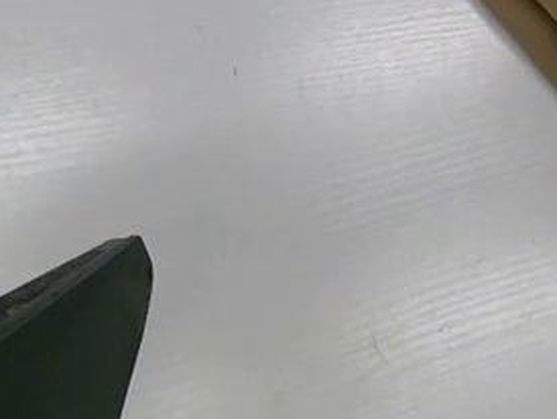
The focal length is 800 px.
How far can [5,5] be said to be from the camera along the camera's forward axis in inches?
12.37

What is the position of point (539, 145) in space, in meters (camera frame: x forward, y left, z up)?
(0.360, -0.123, 0.030)

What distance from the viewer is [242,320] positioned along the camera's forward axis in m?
0.339

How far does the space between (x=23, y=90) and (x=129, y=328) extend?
19.5 centimetres

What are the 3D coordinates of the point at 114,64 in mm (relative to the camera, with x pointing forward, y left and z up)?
(323, 63, 58)

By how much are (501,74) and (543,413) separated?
16.2cm

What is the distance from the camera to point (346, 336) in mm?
347

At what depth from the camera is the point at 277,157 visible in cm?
33.7

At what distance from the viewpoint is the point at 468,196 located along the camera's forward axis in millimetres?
355

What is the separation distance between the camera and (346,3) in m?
0.339

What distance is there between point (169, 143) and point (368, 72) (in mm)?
90

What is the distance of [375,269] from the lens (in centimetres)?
34.8

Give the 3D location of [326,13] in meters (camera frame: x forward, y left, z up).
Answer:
(0.338, -0.021, 0.084)

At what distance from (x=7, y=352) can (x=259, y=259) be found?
23.6cm

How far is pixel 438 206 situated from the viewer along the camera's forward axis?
35.2 centimetres

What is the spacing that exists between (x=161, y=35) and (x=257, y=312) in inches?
4.71

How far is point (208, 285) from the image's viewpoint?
0.335m

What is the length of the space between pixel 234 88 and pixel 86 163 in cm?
6.5
